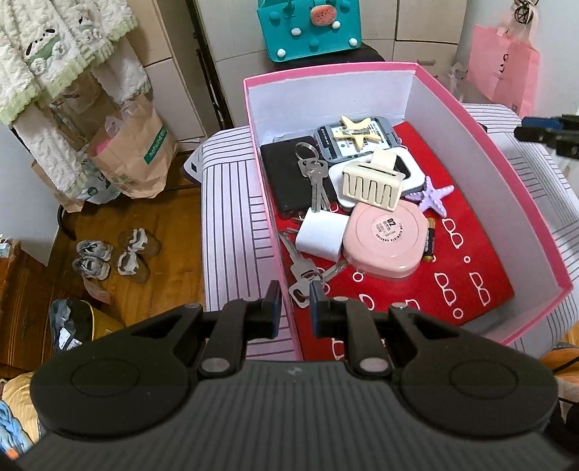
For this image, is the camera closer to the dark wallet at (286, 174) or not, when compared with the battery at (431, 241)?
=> No.
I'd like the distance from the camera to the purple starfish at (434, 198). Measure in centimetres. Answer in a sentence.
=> From the lens, the purple starfish at (434, 198) is about 24.2 cm away.
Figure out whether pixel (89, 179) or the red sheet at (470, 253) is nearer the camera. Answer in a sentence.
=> Between pixel (89, 179) and the red sheet at (470, 253), the nearer to the camera turns out to be the red sheet at (470, 253).
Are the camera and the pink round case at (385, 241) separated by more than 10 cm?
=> Yes.
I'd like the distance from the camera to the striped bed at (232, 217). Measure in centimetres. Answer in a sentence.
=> The distance between the lens and the striped bed at (232, 217) is 29.4 cm.
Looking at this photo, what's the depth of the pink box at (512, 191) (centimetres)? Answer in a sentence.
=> Judging by eye, the pink box at (512, 191) is 17.2 cm from the camera.
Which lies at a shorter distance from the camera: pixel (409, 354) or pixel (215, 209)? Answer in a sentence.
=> Between pixel (409, 354) and pixel (215, 209), the lens is nearest to pixel (409, 354).
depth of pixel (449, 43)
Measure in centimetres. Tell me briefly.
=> Pixel (449, 43) sits 85.1 cm from the camera.
